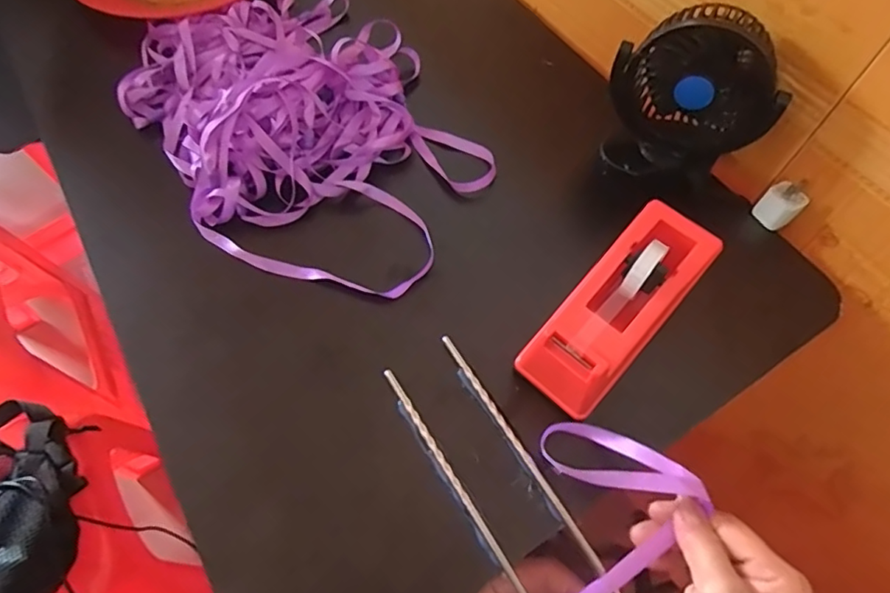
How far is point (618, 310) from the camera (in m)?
0.360
